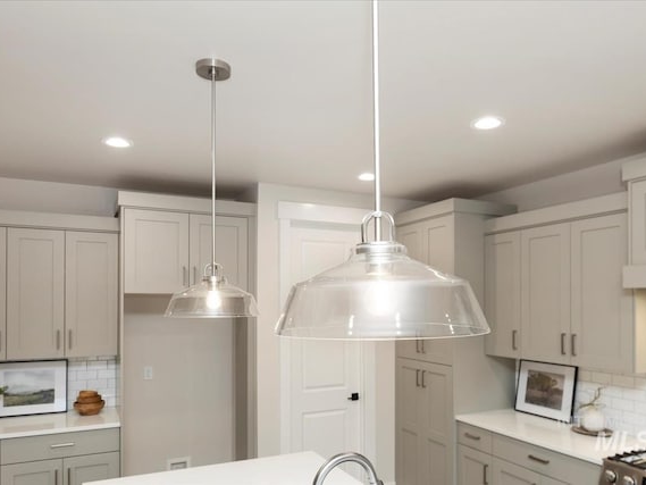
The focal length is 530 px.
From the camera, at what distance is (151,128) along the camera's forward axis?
2665mm

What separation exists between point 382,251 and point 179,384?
362 centimetres

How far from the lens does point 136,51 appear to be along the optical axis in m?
1.82

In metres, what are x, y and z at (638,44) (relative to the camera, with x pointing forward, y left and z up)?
(1.74, -1.06, 0.66)

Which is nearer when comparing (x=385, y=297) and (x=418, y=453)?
(x=385, y=297)

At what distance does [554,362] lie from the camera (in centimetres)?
333

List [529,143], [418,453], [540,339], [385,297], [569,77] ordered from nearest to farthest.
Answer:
[385,297]
[569,77]
[529,143]
[540,339]
[418,453]

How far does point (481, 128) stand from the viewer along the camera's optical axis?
2.63 m

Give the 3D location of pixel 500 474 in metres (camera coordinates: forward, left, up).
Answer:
(3.28, -1.11, -1.46)

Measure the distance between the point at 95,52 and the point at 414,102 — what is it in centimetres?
127

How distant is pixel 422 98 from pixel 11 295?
9.59ft

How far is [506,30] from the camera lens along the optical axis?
1657 mm

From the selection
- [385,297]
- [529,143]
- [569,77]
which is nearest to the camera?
[385,297]

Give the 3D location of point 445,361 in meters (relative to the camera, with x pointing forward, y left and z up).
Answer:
(3.80, -0.89, -0.87)

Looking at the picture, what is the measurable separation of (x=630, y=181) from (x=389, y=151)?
1.30 meters

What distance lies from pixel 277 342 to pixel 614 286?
88.0 inches

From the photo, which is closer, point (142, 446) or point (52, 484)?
point (52, 484)

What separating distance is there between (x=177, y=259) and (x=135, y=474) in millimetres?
1629

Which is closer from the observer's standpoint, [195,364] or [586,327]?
[586,327]

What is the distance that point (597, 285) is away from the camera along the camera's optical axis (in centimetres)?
305

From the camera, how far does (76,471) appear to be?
11.0 feet

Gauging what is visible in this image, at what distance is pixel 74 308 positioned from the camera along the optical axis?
3.63 metres

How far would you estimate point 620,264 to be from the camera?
2919 millimetres
